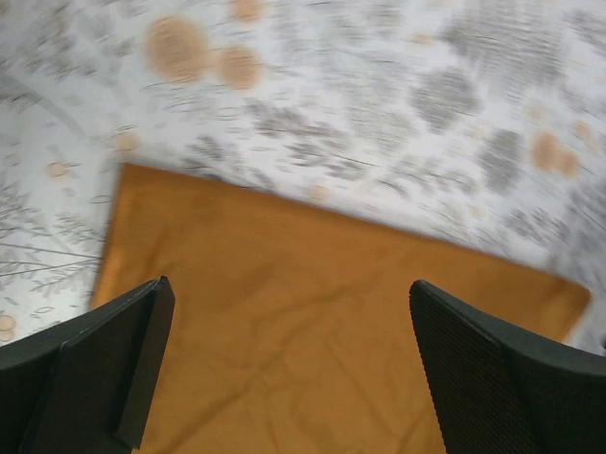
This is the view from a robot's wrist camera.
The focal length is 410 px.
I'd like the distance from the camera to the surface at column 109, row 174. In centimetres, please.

25.1 centimetres.

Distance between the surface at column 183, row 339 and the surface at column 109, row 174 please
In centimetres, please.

12.2 centimetres.

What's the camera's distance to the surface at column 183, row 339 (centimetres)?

28.7 centimetres.

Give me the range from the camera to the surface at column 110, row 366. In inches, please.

3.9 inches.

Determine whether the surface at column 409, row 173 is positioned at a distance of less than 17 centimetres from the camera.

No.

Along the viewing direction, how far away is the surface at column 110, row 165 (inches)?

9.8 inches.

